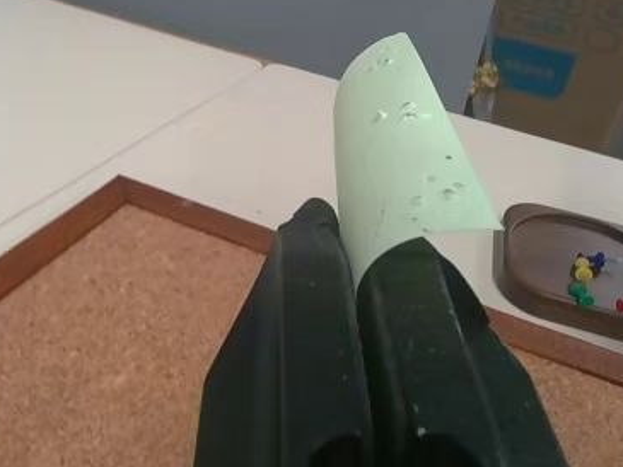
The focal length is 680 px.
<question>The green note at <403, 144> further away than the tray at <594, 275>? Yes or no?</question>
<answer>no</answer>
<question>Kindly provide the distance between the tray at <594, 275> and the spot at pixel <384, 111>.</question>
<answer>275 mm</answer>
<question>How far back from the lens is the spot at pixel <529, 294>?</question>
<answer>318 mm</answer>
<question>Who's closer to the camera, the spot at pixel <101, 145> or the spot at pixel <0, 319>?</question>
<answer>the spot at pixel <0, 319></answer>
<question>The spot at pixel <84, 271> or the spot at pixel <384, 111>: which one is nearer the camera?</question>
<answer>the spot at pixel <384, 111></answer>
